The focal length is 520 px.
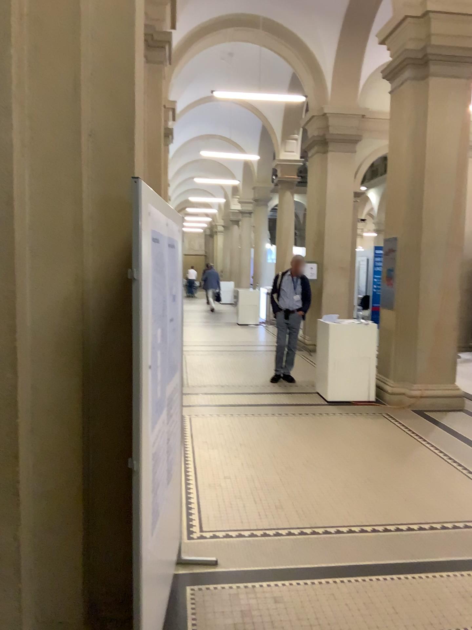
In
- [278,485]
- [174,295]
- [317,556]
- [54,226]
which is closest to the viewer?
[54,226]

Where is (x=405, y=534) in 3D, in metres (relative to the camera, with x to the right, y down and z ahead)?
(1.06, 1.39, 3.30)

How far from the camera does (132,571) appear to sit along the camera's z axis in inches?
69.6

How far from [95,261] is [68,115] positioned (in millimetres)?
523

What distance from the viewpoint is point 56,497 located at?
1.93 m

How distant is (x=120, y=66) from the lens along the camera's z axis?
2014 millimetres

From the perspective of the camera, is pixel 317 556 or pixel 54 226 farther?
pixel 317 556

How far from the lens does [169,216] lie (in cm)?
216

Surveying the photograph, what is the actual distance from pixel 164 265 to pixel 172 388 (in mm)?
619

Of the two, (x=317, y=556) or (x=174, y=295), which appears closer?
(x=174, y=295)

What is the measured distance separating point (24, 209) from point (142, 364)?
0.67 m

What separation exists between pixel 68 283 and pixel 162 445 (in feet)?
2.68

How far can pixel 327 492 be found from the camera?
153 inches

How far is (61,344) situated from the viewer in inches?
73.7

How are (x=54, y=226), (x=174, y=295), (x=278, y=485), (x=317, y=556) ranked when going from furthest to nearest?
(x=278, y=485) > (x=317, y=556) > (x=174, y=295) > (x=54, y=226)

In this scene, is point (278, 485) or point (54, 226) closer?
point (54, 226)

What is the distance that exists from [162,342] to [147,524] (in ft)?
2.45

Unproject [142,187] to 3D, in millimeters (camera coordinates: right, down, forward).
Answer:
(-335, -447, 1856)

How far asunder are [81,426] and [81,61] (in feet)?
4.28

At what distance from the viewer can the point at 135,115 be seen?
211 centimetres

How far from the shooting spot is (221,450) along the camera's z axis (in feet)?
15.3

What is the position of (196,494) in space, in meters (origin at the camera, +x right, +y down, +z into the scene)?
(-0.29, 1.31, 3.79)

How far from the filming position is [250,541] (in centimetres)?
318
